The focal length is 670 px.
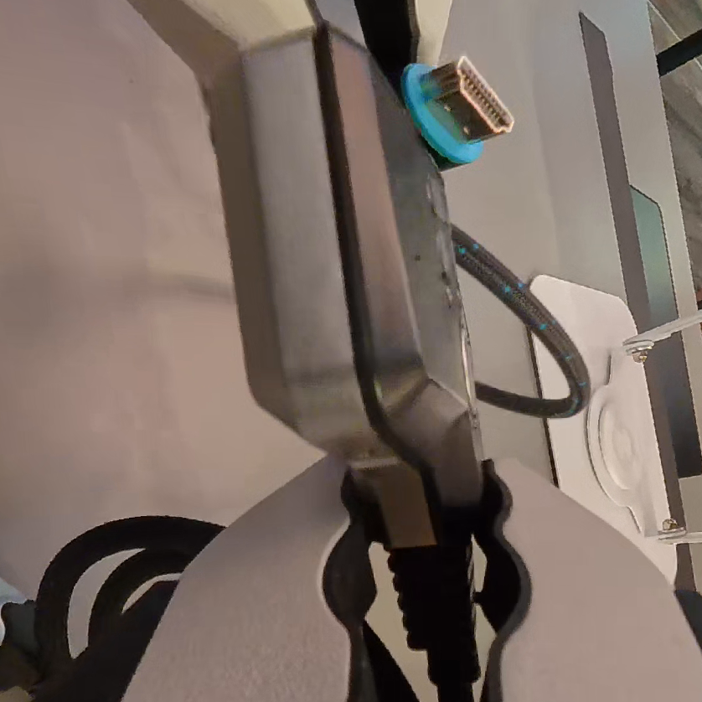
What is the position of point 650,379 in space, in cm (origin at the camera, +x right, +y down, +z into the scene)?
(24.8, 2.7, 54.1)

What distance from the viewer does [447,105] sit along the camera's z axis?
0.407 feet

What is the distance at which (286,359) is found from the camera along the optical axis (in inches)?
2.70

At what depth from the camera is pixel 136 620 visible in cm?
8.3

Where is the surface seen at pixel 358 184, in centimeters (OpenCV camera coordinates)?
(0.1, -1.5, 7.2)

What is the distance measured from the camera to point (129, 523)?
0.453ft

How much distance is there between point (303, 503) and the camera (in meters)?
0.107

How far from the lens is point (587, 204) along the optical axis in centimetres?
53.0

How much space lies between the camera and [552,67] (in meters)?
0.541

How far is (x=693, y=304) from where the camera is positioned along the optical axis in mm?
665

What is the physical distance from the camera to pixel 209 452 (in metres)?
0.240
